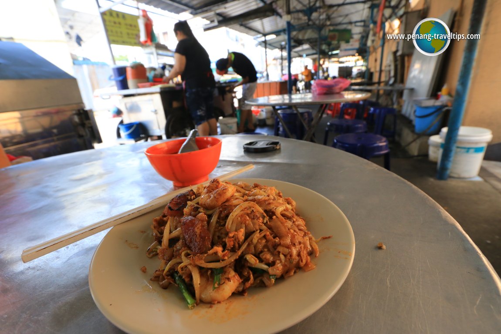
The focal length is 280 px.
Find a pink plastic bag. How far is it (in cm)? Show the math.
Position in the image: (330, 86)
Edges: (311, 89), (350, 82)
Apparent size = sqrt((350 - 311)^2 + (89 - 82)^2) = 40 px
Physical size: about 32.6 cm
Depth = focal length * physical size / apparent size = 280 * 32.6 / 40 = 228.2 cm
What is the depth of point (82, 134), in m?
1.992
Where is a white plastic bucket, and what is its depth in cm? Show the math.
Position in the image: (467, 150)
Edges: (456, 177), (477, 127)
Apparent size = sqrt((477 - 456)^2 + (177 - 127)^2) = 54 px
Physical size: about 36.9 cm
Depth = focal length * physical size / apparent size = 280 * 36.9 / 54 = 191.3 cm
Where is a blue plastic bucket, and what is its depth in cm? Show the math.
Position in the image: (428, 119)
Edges: (420, 133), (436, 106)
Apparent size = sqrt((436 - 420)^2 + (133 - 106)^2) = 31 px
Physical size: about 28.9 cm
Depth = focal length * physical size / apparent size = 280 * 28.9 / 31 = 261.0 cm
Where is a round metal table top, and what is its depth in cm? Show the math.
Position in the image: (309, 99)
Edges: (246, 102), (370, 94)
Apparent size = sqrt((370 - 246)^2 + (102 - 94)^2) = 124 px
Physical size: about 93.8 cm
Depth = focal length * physical size / apparent size = 280 * 93.8 / 124 = 211.8 cm
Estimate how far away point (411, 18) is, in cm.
330.0
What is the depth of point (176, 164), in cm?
82.1
